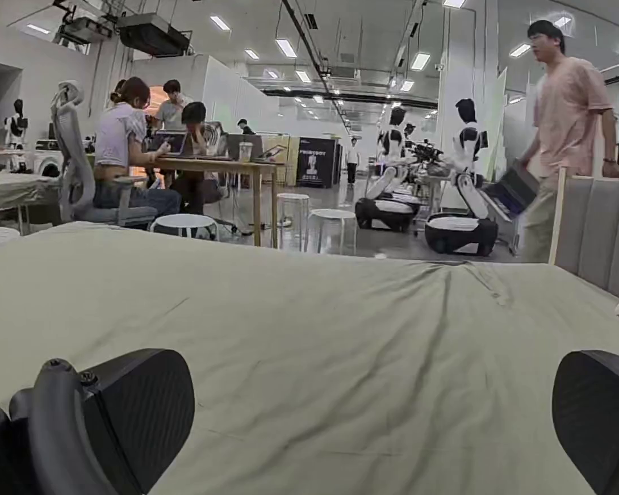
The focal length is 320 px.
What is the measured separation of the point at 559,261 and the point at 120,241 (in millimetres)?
1557

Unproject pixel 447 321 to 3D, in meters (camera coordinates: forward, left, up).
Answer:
(0.629, -0.280, -0.164)

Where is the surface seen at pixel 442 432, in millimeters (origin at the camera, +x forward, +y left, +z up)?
(341, -149, -238)

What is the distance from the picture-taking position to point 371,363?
500 mm

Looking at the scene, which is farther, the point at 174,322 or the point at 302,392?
the point at 174,322

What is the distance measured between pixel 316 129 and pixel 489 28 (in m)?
4.442

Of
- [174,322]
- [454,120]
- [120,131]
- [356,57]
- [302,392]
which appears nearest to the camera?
[302,392]

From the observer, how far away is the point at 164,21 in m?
5.126

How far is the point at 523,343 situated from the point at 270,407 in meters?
0.468

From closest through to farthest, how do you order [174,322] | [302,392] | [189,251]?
1. [302,392]
2. [174,322]
3. [189,251]

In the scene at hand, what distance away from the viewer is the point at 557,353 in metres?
0.460

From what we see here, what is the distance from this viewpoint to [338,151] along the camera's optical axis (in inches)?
281.46

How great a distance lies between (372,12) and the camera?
553.0 cm

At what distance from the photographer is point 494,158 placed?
2995 mm

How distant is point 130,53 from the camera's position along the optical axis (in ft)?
19.562

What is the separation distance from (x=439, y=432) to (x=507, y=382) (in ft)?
0.533

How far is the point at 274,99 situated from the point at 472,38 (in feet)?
15.710

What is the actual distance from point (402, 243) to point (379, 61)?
5.680 m

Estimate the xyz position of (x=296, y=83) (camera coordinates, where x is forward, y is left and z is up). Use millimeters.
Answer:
(7140, 444, 3912)

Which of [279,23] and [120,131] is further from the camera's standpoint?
[279,23]

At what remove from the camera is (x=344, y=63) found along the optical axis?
6859mm

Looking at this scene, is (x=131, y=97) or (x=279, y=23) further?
(x=279, y=23)

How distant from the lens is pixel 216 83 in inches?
244.77
